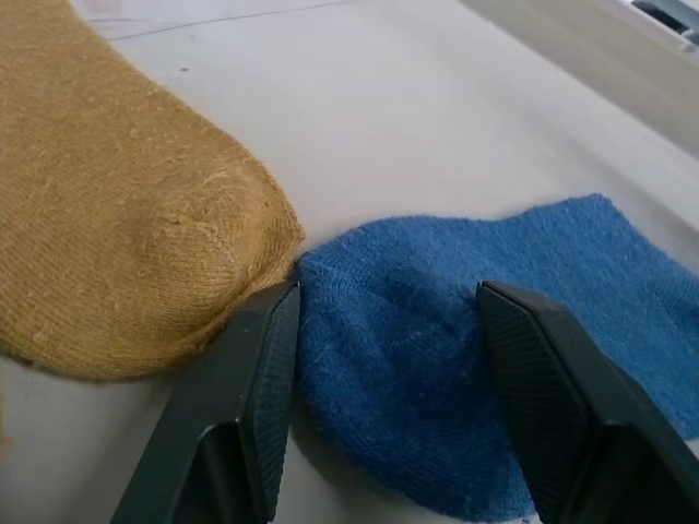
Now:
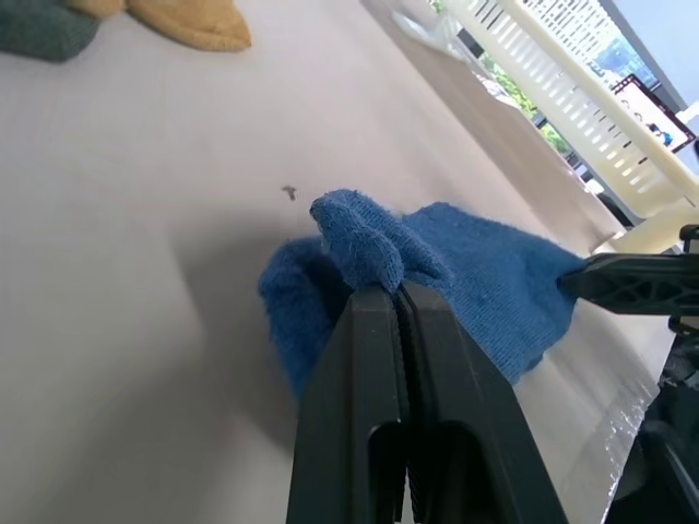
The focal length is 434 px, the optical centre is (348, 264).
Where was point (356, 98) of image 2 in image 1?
[506, 182]
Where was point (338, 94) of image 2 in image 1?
[489, 205]
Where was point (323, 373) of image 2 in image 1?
on the gripper
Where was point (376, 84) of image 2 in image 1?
[496, 111]
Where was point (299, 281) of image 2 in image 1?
moved
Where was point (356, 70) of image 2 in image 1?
[461, 103]
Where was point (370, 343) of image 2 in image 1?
on the gripper
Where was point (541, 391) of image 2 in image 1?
out of view
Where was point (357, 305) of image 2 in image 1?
on the gripper
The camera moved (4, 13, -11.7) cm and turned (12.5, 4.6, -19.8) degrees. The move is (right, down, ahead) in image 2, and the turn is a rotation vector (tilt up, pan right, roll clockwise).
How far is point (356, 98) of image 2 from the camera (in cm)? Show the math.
Match in image 1: (506, 182)
Lens distortion: small
With the camera's turn undone = (506, 182) rotated by (-12.5, -4.6, 19.8) degrees = (469, 327)
Shift in y = 327 - 98 = 229 px
Pixels from centre = 327 - 264 = 63 px
Depth = (focal length · move down - pixels from centre · move ahead) / shift = (434 · 13 - 63 · (-11.7)) / 229 = (5642 - (-737.1)) / 229 = 6379.1 / 229 = 27.9 cm
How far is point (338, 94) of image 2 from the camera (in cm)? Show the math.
Match in image 1: (489, 205)
Lens distortion: small
With the camera's turn undone = (489, 205) rotated by (-12.5, -4.6, 19.8) degrees = (448, 343)
Shift in y = 343 - 94 = 249 px
Pixels from centre = 343 - 264 = 79 px
Depth = (focal length · move down - pixels from centre · move ahead) / shift = (434 · 13 - 79 · (-11.7)) / 249 = (5642 - (-924.3)) / 249 = 6566.3 / 249 = 26.4 cm
